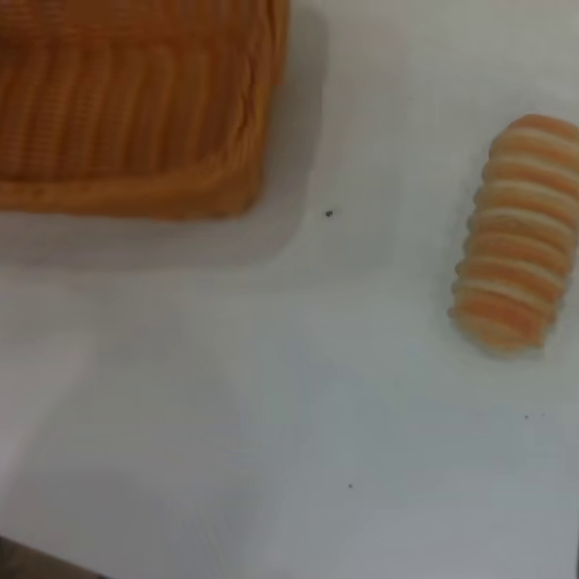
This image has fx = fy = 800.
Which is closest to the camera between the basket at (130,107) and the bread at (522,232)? The bread.
